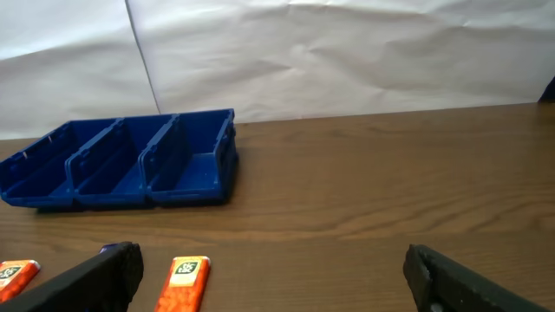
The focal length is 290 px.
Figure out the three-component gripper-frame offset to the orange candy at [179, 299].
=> Left by 0.088 meters, down by 0.157 meters, forward by 0.088 meters.
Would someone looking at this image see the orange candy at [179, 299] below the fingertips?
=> Yes.
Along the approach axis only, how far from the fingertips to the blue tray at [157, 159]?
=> 0.264 meters.
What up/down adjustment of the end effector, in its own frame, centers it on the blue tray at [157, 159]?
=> Down by 0.111 meters.
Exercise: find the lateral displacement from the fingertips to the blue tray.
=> Left by 0.167 meters.
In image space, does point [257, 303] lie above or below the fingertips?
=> Below.
